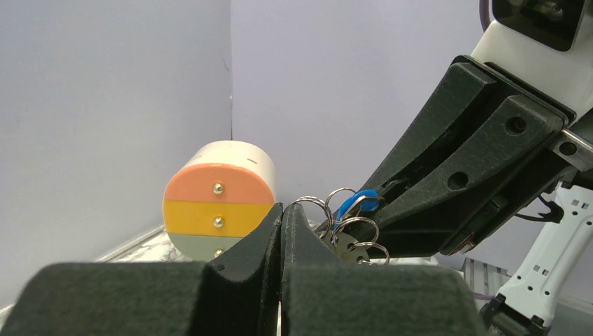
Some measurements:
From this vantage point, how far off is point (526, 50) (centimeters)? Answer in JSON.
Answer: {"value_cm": 13.4}
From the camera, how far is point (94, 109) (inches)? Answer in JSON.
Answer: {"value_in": 23.6}
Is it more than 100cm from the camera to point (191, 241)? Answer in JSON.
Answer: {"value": false}
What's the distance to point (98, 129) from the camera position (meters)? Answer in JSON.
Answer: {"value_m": 0.617}
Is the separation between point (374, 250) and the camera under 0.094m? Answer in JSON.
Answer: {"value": false}
